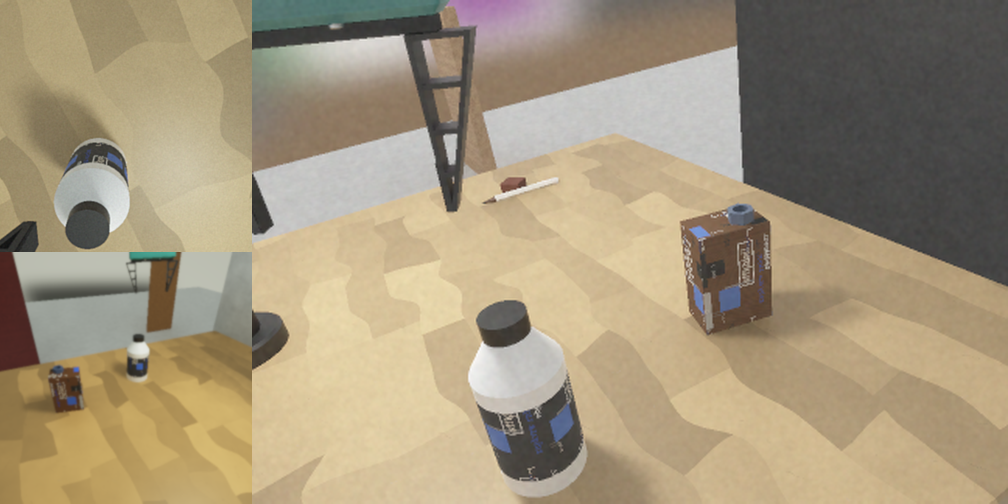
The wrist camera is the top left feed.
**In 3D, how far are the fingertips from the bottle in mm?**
The gap from the gripper tips to the bottle is around 125mm.

